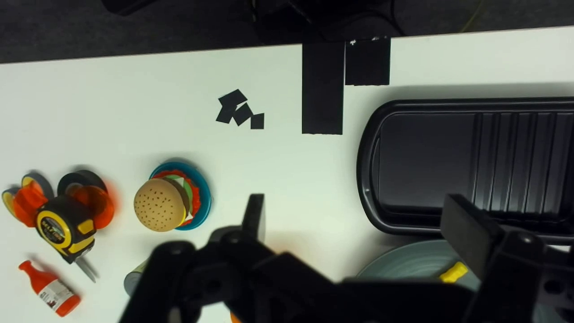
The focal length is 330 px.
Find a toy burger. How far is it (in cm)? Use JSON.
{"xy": [172, 200], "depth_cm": 40.1}
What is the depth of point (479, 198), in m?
0.375
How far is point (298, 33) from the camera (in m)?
1.140
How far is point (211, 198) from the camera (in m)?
0.452
